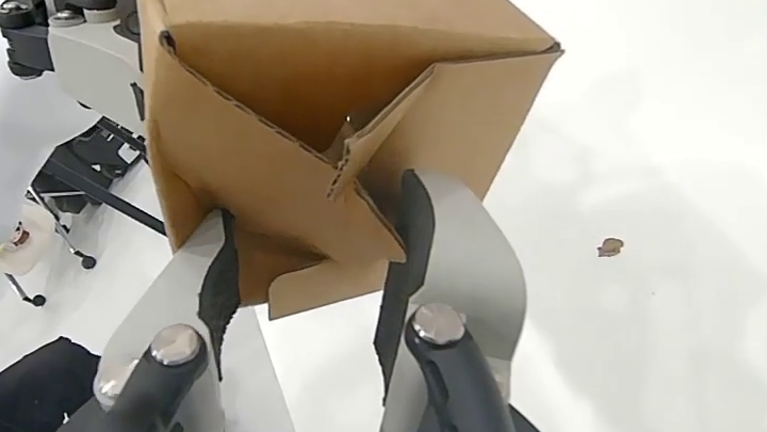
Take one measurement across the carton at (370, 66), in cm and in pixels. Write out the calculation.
Real size ~ 9.0 cm
Opposite edges: (146, 90), (558, 47)
Size in pixels = sqrt((558 - 146)**2 + (90 - 47)**2) = 414 px
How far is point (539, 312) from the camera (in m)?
0.30
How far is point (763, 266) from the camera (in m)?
0.24
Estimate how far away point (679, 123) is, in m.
0.30
